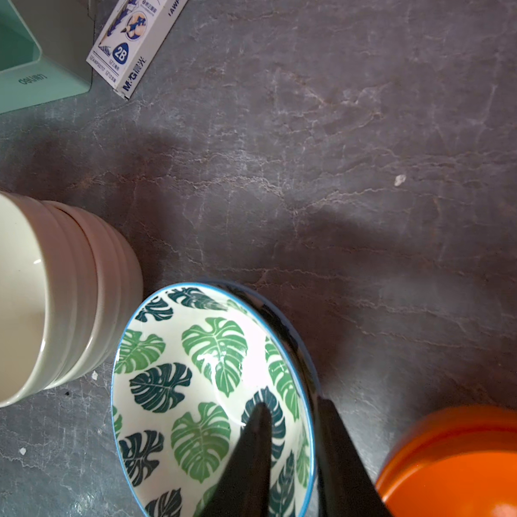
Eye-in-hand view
**Estimate how far the glossy orange bowl at pixel 482,460 sits to the left or right of the gripper tips. Give it in m. Reply in plain English.**
Looks like 0.065 meters right.

**By how much should the gripper move forward to bring its tips level with the leaf bowl at pixel 203,361 (m)? Reply in plain English.**
Estimated 0.075 meters.

**Up-down offset from the TCP line to the glossy orange bowl at pixel 482,460, per the wrist camera (m)? Reply in plain English.**
Moving 0.014 meters down aligns it.

**In this picture, the leaf bowl at pixel 203,361 is left of the gripper or right? Reply in plain English.**
It's left for the leaf bowl at pixel 203,361.

